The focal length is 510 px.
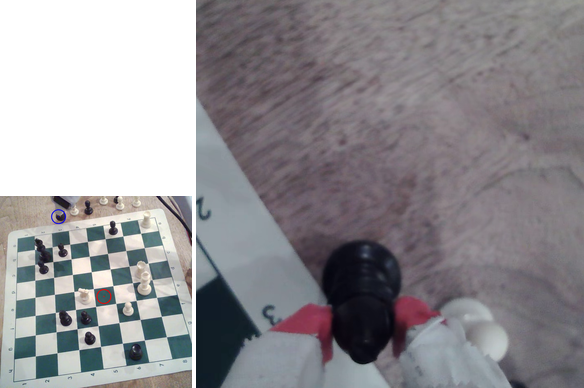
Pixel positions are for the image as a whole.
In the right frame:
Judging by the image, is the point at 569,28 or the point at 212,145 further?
the point at 569,28

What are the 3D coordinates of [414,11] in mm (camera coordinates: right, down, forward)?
(9, -61, 159)

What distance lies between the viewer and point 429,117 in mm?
154

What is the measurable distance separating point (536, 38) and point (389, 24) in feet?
0.17

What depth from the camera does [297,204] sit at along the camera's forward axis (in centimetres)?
14.6

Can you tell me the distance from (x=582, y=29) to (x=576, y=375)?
0.405ft

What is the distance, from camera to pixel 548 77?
0.530 ft

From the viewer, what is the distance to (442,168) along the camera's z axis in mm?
153

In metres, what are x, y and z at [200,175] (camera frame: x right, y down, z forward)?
(-0.056, -0.006, 0.143)

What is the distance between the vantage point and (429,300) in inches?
5.81

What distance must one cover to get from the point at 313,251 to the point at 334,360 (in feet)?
0.11

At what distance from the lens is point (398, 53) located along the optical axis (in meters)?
0.16

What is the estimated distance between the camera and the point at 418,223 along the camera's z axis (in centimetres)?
15.0

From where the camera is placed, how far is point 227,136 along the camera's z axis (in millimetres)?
146

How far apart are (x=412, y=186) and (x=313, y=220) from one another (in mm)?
31
